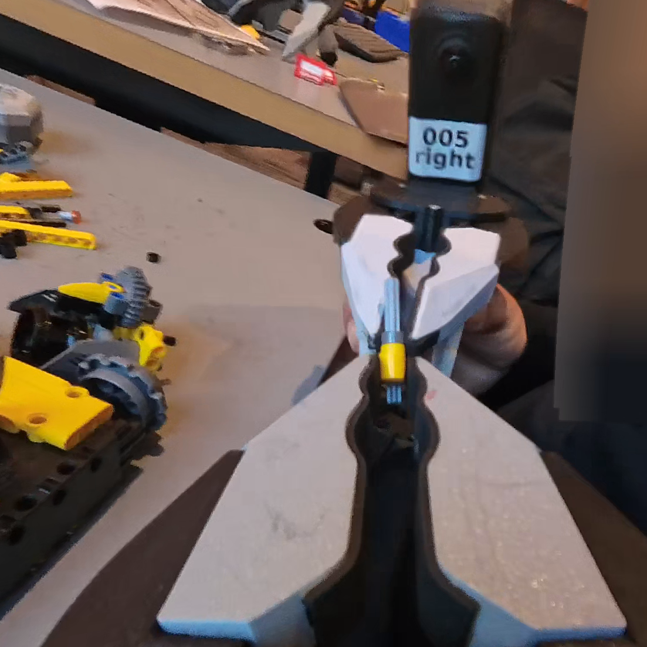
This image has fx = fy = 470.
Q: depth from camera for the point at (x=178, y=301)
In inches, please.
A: Around 12.9 in.
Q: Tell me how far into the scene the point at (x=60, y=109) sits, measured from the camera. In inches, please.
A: I'd estimate 22.5 in.
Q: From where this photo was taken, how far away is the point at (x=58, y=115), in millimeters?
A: 555 mm, roughly.
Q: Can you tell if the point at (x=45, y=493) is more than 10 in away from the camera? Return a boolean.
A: False
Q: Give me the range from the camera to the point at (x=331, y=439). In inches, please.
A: About 3.8 in from the camera.
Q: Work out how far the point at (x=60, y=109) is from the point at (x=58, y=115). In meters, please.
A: About 0.020 m.
